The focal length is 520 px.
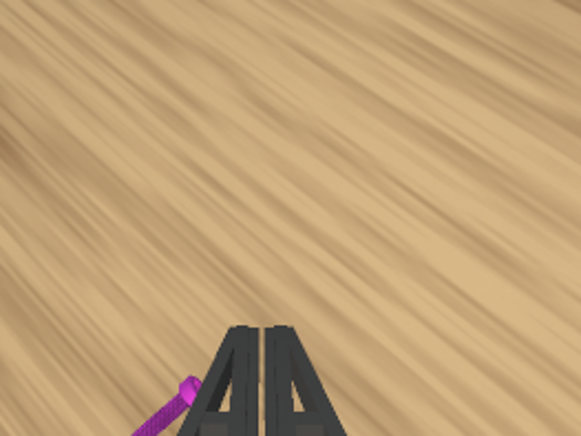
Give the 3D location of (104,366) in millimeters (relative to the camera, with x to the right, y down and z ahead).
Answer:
(-44, 35, 120)

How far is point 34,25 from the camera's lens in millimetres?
141

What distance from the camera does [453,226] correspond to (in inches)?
4.28

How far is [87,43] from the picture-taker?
136mm

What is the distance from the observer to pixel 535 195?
107 millimetres

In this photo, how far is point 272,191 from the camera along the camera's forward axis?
0.387ft

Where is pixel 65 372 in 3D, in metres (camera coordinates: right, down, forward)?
(-0.054, 0.037, 0.122)

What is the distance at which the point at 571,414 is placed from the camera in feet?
0.326

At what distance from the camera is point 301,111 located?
0.120m

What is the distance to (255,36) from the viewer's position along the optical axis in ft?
0.411
